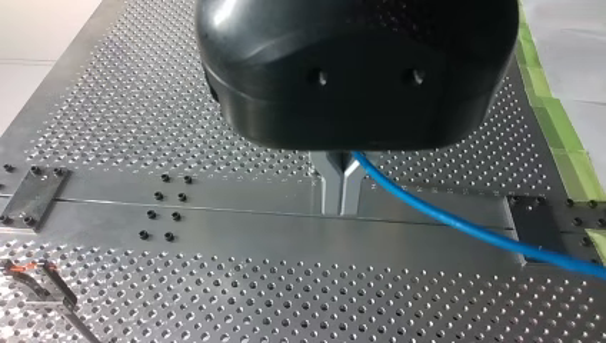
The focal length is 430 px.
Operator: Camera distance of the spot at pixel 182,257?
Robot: ~501 millimeters
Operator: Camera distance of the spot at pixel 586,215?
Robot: ~551 millimeters
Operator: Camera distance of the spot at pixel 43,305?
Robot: ~341 millimeters
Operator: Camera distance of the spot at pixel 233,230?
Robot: ~527 millimeters
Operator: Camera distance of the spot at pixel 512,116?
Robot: ~672 millimeters
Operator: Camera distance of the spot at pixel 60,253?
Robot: ~502 millimeters
